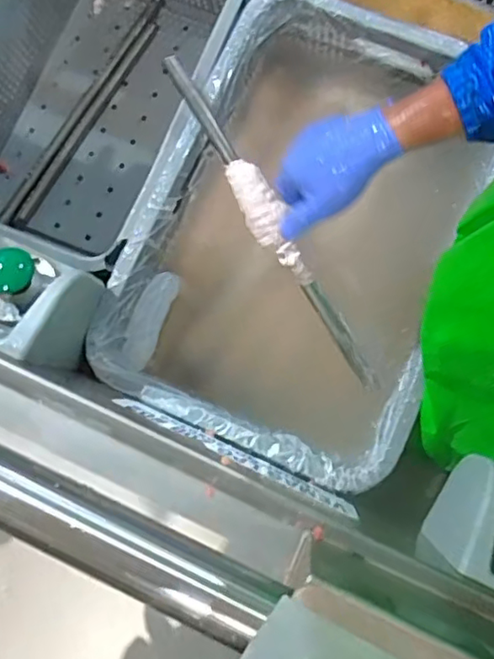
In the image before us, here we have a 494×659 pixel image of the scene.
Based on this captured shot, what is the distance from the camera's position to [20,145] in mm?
990

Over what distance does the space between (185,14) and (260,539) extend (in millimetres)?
861

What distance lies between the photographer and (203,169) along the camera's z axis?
766mm

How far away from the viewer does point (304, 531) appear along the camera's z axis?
505 mm

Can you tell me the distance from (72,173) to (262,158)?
34.1 cm

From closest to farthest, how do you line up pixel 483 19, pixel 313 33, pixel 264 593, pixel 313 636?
pixel 313 636 < pixel 264 593 < pixel 313 33 < pixel 483 19

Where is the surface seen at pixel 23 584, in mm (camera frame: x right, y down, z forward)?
(-181, 207, 527)

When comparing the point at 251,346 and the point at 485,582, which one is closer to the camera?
the point at 485,582

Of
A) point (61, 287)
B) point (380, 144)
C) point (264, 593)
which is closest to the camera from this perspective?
point (264, 593)

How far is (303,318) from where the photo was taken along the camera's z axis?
820 mm

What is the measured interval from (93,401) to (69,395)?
21 mm

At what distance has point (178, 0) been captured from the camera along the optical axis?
3.234ft

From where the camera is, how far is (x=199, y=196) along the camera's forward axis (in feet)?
2.593

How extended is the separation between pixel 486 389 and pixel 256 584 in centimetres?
28.5

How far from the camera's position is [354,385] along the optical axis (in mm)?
822

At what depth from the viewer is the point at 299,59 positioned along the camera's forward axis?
79.0 cm

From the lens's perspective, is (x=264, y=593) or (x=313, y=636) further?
(x=264, y=593)

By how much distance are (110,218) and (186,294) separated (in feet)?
0.874

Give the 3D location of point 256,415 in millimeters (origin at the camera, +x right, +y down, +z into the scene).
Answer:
(13, 113, 814)

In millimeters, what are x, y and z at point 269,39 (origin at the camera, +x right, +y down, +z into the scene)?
(30, -389, 771)

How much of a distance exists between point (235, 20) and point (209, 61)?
0.061 m

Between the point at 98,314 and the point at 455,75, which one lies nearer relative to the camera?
the point at 455,75

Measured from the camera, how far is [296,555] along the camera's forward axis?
0.499 m
